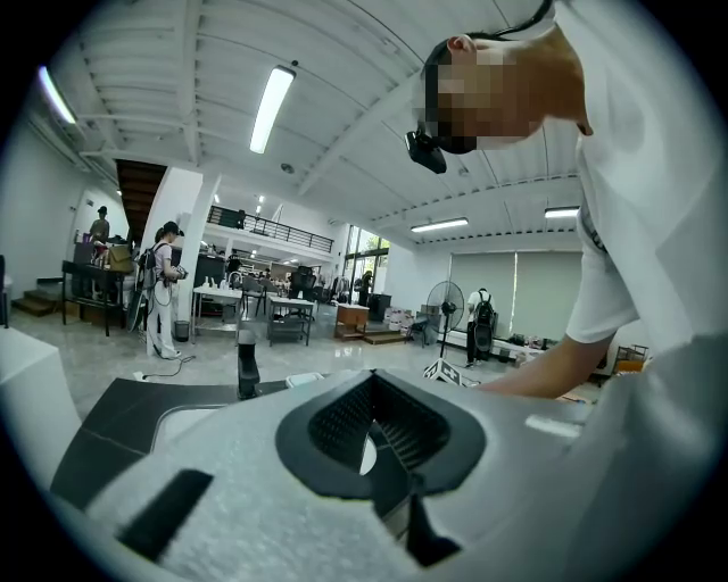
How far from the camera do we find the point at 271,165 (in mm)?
2239

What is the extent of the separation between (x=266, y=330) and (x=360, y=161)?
3196 mm

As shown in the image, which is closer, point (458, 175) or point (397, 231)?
point (458, 175)

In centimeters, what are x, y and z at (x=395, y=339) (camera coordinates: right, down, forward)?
(66.6, 123.2, 408.2)

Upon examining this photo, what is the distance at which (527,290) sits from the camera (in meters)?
3.168

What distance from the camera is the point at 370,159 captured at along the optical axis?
80.90 inches

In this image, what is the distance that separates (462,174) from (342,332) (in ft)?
11.479

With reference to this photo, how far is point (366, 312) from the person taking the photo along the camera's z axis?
368.8cm

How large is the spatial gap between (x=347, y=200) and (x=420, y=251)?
270.5cm

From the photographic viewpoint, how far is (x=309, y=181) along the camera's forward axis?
2.425m

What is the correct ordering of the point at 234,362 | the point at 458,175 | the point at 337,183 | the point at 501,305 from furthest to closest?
the point at 501,305 > the point at 337,183 > the point at 458,175 > the point at 234,362

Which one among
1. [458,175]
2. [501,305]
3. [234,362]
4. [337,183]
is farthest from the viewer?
[501,305]

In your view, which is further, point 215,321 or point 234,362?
point 215,321

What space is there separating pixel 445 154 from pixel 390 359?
3221 millimetres

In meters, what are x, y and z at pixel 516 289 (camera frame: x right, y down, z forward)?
(3.545, 0.005, 3.346)

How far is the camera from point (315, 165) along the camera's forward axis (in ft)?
7.263

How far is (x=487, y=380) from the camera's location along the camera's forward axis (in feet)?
7.494

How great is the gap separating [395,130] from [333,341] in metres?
3.537

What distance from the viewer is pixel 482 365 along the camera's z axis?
9.484 ft

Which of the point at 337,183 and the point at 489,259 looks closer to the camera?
the point at 337,183

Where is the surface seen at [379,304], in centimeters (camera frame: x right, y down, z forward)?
(33.2, 44.0, 500.0)

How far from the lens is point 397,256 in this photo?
17.920 ft

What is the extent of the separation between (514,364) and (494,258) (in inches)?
101.12
